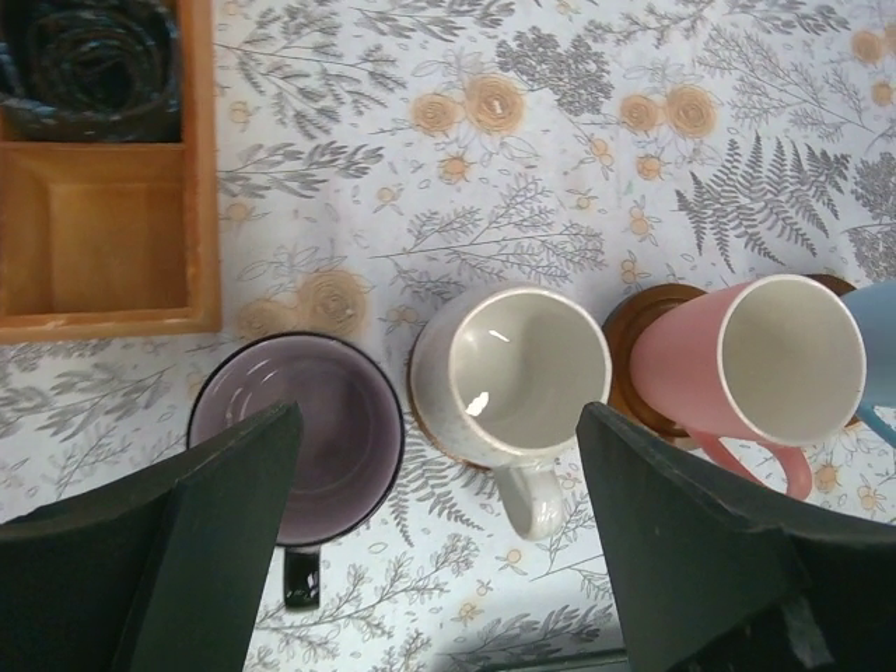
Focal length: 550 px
Prompt: The brown coaster at (622, 331) sits on which side of the fingers, left or right?
Options: right | left
Response: right

Prompt: The distance from the gripper fingertips to the cream mug at (515, 371) is what?
Options: 371 millimetres | 743 millimetres | 185 millimetres
Response: 185 millimetres

Prompt: If the gripper were to line up with the pink-handled mug at (756, 367), would it shift left or right?
Options: left | right
Response: right

Prompt: Distance from the end of the fingers to the mauve mug at (345, 431), please.
Options: 344 millimetres | 171 millimetres
Response: 171 millimetres

Prompt: Along the approach direction, how far must the gripper still advance to reach the pink-handled mug at (756, 367)?
Options: 79 millimetres | 157 millimetres | 111 millimetres
Response: 111 millimetres

